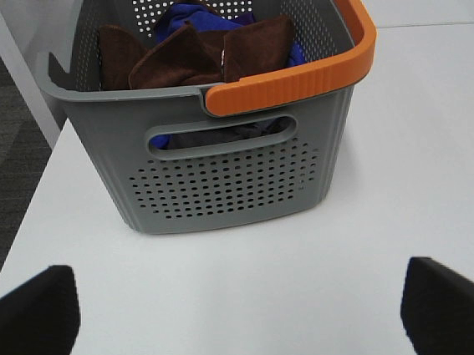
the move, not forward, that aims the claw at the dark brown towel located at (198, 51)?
Left: 4.0 cm, up: 4.4 cm
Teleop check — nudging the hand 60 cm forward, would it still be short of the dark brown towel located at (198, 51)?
No
